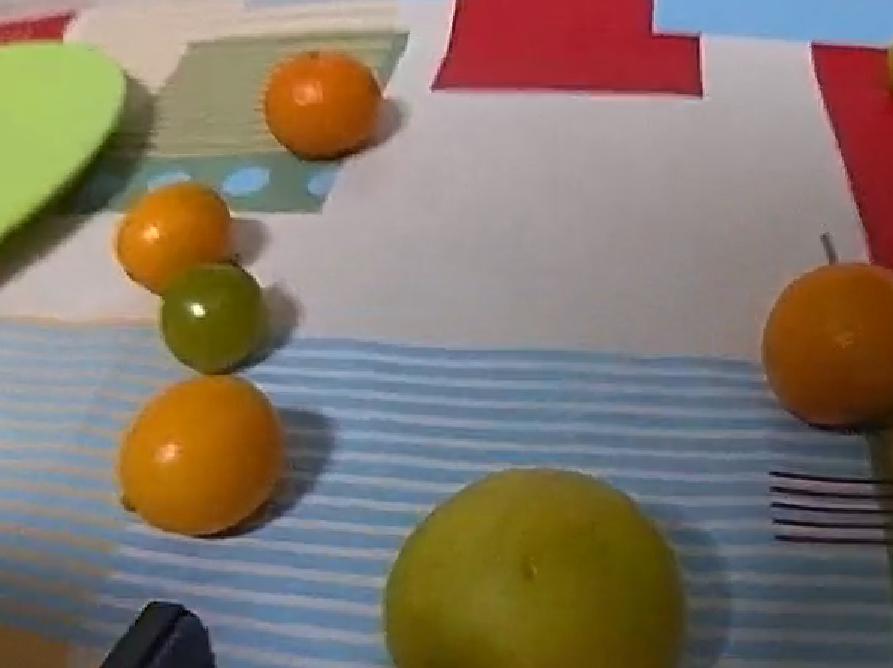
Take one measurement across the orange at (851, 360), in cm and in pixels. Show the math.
Real size ≈ 3.6 cm
Opposite edges: (851, 263), (851, 426)
Size in the image = 426 - 263 = 163 px
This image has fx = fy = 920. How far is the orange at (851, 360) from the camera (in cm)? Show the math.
Distance = focal length * real size / size in the image = 920 * 3.6 / 163 = 20.3 cm
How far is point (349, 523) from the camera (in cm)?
19.4
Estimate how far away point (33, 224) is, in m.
0.289
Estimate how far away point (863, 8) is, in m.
0.373
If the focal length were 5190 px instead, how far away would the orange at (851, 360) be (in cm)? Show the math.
Distance = focal length * real size / size in the image = 5190 * 3.6 / 163 = 114.6 cm
